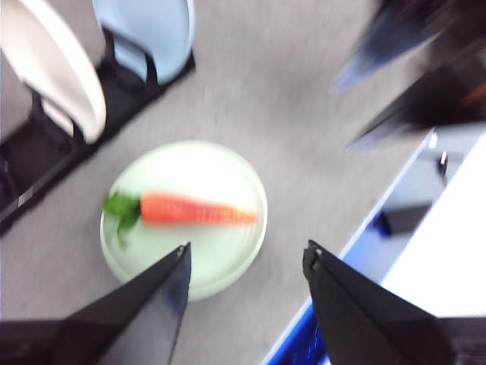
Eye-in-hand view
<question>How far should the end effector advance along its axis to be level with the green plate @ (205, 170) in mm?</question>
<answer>338</answer>
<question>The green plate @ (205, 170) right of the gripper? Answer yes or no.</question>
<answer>No.</answer>
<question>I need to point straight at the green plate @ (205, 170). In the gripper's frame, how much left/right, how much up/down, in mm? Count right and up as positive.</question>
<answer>[-60, -79]</answer>
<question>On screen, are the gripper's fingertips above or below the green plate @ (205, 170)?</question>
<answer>Below.</answer>
